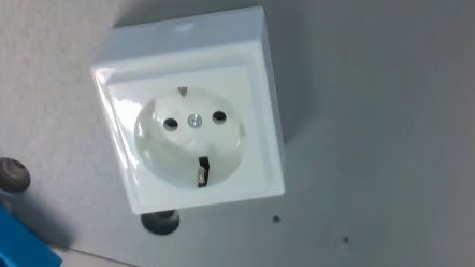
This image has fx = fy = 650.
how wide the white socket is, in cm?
6.1

